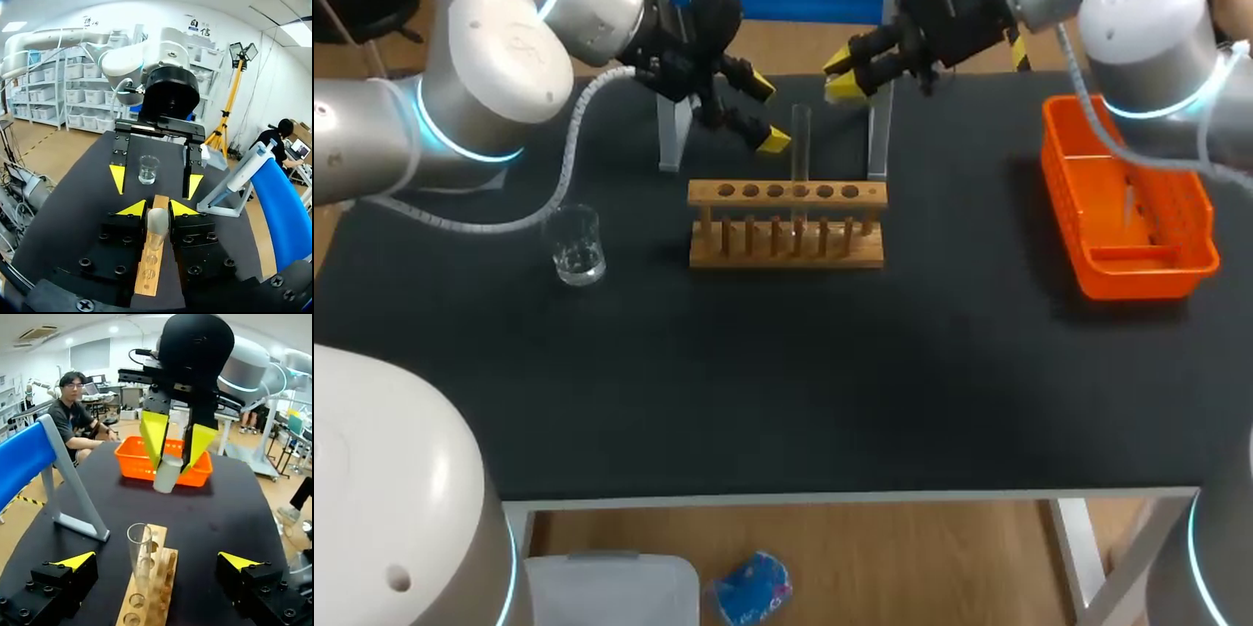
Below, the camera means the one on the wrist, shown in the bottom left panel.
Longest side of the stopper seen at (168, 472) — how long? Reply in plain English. close to 2.9 centimetres
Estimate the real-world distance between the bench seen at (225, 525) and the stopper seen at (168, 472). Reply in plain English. Roughly 34.5 centimetres in a straight line.
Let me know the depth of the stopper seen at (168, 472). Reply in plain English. The camera is 11.5 centimetres from the stopper seen at (168, 472).
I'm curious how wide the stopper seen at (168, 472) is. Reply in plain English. About 1.6 centimetres across.
